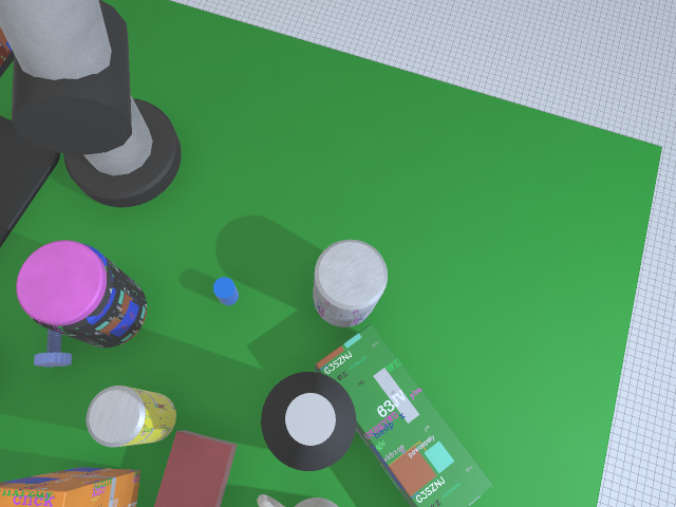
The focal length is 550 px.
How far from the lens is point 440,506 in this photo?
0.526m

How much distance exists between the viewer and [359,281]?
550 mm

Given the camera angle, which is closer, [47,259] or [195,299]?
[47,259]

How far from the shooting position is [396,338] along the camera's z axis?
0.646m

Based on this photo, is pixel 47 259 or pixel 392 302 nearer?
pixel 47 259

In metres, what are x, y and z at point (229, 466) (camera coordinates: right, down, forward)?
(-0.116, 0.228, 0.578)

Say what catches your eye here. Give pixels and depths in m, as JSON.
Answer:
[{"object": "can", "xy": [129, 416], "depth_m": 0.475}, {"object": "jar", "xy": [80, 295], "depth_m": 0.491}, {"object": "bottle", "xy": [308, 421], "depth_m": 0.325}]

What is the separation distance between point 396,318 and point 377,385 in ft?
0.382

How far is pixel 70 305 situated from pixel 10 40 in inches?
9.11

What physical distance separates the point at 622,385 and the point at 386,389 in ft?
3.572

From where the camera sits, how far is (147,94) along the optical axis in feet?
2.374

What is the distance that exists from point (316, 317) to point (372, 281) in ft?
0.405

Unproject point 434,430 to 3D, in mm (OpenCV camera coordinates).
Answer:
(94, 174, 546)

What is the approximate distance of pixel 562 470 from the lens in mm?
615

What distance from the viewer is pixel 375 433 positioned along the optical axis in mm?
541

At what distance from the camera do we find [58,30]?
1.360 ft

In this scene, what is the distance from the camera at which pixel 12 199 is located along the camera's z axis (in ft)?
2.157
